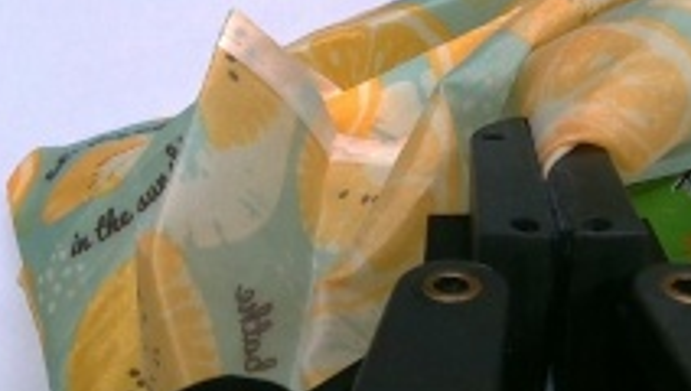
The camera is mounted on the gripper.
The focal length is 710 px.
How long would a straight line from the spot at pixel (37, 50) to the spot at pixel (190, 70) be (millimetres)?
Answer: ~48mm
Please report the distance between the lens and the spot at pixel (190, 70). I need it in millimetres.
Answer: ~221mm
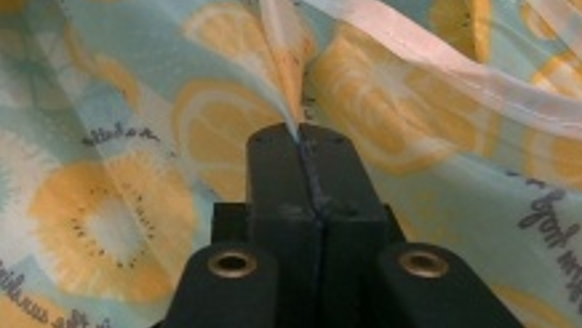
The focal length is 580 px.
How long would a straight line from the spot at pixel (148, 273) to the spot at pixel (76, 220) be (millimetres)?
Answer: ~27mm
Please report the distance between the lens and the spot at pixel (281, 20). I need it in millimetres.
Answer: ~108mm
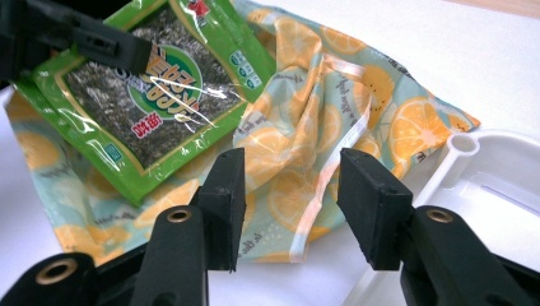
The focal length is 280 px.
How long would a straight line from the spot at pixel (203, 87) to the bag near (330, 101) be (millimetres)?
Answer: ~91mm
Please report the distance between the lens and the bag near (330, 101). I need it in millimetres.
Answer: ~187mm
